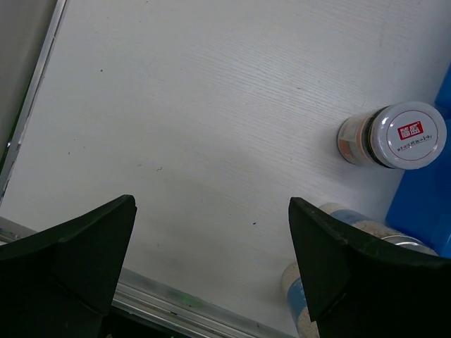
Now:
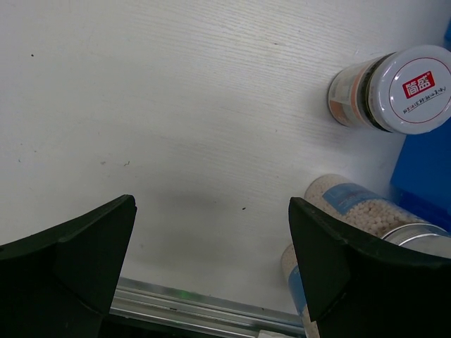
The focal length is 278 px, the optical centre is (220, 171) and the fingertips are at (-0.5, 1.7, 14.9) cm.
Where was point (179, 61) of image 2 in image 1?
[218, 91]
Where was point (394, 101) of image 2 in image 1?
[391, 141]
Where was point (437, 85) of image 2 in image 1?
[425, 133]
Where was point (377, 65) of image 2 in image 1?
[378, 113]
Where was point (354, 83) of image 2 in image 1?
[359, 125]
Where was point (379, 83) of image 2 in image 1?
[379, 126]
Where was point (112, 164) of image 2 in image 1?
[147, 167]
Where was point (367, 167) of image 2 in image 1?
[366, 201]
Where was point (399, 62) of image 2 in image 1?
[395, 111]
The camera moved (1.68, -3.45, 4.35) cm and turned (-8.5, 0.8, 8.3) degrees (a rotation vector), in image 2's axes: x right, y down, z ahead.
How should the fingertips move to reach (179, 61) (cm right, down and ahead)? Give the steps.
Match in image 1: (218, 91)
Lens distortion: small
With the camera's turn undone = (218, 91) rotated by (8.5, -0.8, -8.3) degrees = (199, 46)
Shift in x = 199 - 179 = 20 px
Pixels from centre = 199 - 220 = -21 px
Depth = (focal length × move right - pixels from centre × move ahead) / shift = (278 × 1.68 - (-21) × 4.35) / 20 = (467.04 - (-91.35)) / 20 = 558.39 / 20 = 27.9 cm
Right of the camera = (x - centre x) × depth / focal length = (179 - 220) × 27.9 / 278 = -4.1 cm
Down from the camera = (y - centre y) × depth / focal length = (61 - 171) × 27.9 / 278 = -11.0 cm
From the fingertips = (right, down, depth) - fingertips = (-4.1, -11.0, 27.9) - (-0.5, 1.7, 14.9) = (-3.6, -12.7, 13.0) cm
Between the fingers? no
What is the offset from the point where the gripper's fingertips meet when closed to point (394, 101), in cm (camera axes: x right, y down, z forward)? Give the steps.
Match in image 1: (391, 141)
Lens distortion: small
With the camera's turn undone = (391, 141) rotated by (8.5, -0.8, -8.3) degrees = (382, 74)
Shift in y = 74 - 101 = -27 px
Pixels from centre = 74 - 171 = -97 px
Depth = (focal length × move down - pixels from centre × move ahead) / shift = (278 × (-3.45) - (-97) × 4.35) / (-27) = (-959.1 - (-421.95)) / (-27) = -537.15 / (-27) = 19.9 cm
Right of the camera ≈ 12.7 cm
Down from the camera ≈ -5.1 cm
From the fingertips = (right, down, depth) - fingertips = (12.7, -5.1, 19.9) - (-0.5, 1.7, 14.9) = (13.2, -6.8, 5.0) cm
Between the fingers? no
